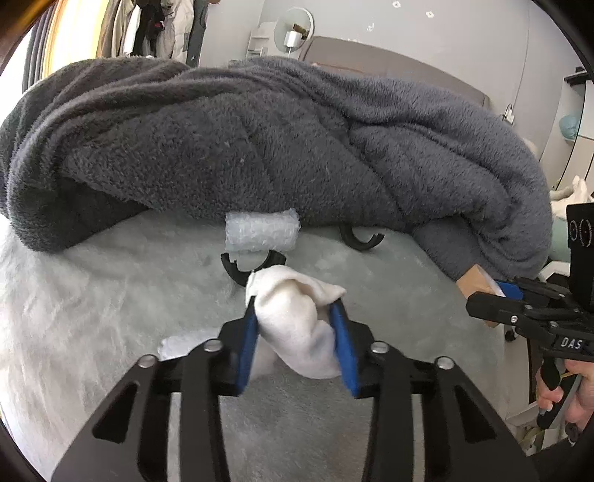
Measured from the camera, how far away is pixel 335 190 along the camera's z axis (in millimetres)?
233

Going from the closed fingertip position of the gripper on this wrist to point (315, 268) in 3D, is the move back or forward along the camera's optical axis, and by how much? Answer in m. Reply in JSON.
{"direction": "forward", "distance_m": 0.076}

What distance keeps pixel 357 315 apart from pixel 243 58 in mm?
2665

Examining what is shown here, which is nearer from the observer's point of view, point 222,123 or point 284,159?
point 222,123

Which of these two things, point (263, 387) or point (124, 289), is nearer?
point (263, 387)

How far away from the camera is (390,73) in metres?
1.223

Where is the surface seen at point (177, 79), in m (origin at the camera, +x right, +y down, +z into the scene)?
(-0.134, -0.190, 0.182)

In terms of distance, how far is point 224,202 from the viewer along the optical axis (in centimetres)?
19.6

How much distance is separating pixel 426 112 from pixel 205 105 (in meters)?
0.253

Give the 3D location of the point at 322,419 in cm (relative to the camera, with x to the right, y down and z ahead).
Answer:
(1.6, 10.1, 10.3)

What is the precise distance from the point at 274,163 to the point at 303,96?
0.587 feet

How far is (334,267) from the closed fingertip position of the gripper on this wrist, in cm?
9.1

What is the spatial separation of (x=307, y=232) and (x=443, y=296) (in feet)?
0.562

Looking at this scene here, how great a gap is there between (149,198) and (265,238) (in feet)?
0.353

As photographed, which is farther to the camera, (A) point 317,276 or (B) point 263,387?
(A) point 317,276

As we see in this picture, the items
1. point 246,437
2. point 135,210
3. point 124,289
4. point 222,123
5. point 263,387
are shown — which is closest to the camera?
point 246,437

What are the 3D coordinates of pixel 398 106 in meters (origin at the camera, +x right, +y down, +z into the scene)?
(0.140, -0.187, 0.241)

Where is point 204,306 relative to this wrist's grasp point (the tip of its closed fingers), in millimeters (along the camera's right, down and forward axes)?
(-65, 9, 21)

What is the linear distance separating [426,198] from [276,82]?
26.1 centimetres

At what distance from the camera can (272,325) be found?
96 millimetres

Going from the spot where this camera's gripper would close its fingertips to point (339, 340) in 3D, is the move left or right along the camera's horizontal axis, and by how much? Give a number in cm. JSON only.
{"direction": "right", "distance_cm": 2.0}

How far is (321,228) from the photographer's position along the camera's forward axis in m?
0.262

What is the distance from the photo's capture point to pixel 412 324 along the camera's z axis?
6.80 inches

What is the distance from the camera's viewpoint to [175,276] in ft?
0.545

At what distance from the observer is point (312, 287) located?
112 millimetres

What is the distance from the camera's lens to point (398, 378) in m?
0.061

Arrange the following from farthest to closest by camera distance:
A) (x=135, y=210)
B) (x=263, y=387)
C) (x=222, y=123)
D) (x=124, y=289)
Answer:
(x=135, y=210) → (x=222, y=123) → (x=124, y=289) → (x=263, y=387)
